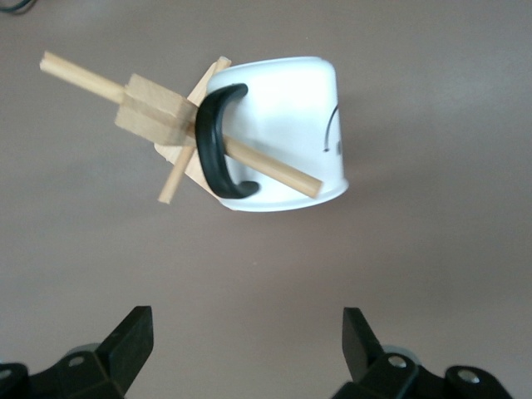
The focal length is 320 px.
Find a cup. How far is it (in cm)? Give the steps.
Position in the image: (276, 105)
Opposite edges: (260, 61), (277, 210)
Span in the image = √((277 − 260)² + (210 − 61)²) = 150 px
True span ≈ 8.6 cm
Depth = focal length × true span ÷ span in the image = 320 × 8.6 ÷ 150 = 18.3 cm
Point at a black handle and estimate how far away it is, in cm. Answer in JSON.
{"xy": [209, 139], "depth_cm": 16.0}
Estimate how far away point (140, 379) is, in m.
0.545
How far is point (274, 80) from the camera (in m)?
0.181
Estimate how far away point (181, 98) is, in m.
0.146
